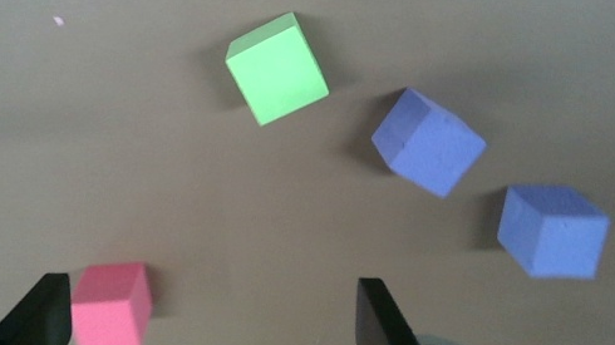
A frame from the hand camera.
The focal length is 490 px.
> Which direction, left or right as seen in the image, should the purple block located at 426,144 be nudged to get it closer to the green block located at 272,65?
A) right B) left
B
> Nudge the purple block located at 426,144 a little rightward in the picture: are the green block located at 272,65 and the purple block located at 426,144 then closer together or further apart?
A) further apart B) closer together
A
> If this image loads line by line from the bottom up, which of the green block located at 272,65 or the purple block located at 426,144 appears on screen first?
A) the green block B) the purple block
B
